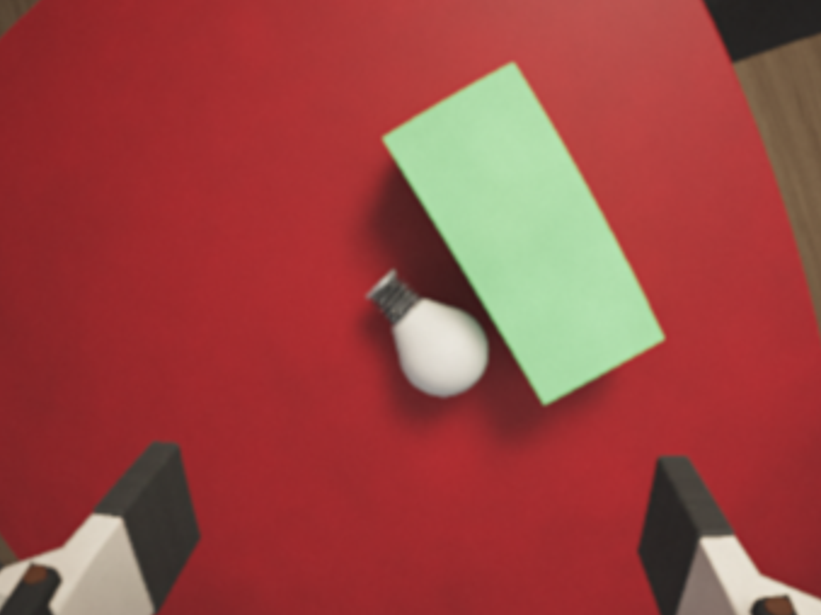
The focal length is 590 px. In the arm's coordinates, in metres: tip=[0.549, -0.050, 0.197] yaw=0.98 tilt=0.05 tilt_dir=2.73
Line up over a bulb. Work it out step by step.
Bulb: at (432, 340)
Going straight down, the gripper lands at: (438, 355)
Gap right in the picture ≈ -0.003 m
Gap up in the picture ≈ 0.006 m
Picture right, in the arm's axes = (cos(yaw), sin(yaw)) = (cos(0.98), sin(0.98)) = (0.557, 0.830)
Picture up, in the arm's axes = (-sin(yaw), cos(yaw)) = (-0.830, 0.557)
Move = gap right × picture right + gap up × picture up = -0.003 × (0.557, 0.830) + 0.006 × (-0.830, 0.557) = (-0.007, 0.001) m
Target = tip + move = (0.549, -0.050) + (-0.007, 0.001) = (0.542, -0.049) m
Distance to move = √((-0.007)² + 0.001²) = 0.007 m
Lined up before moving (within 0.02 m)? 0.007 < 0.02, so yes
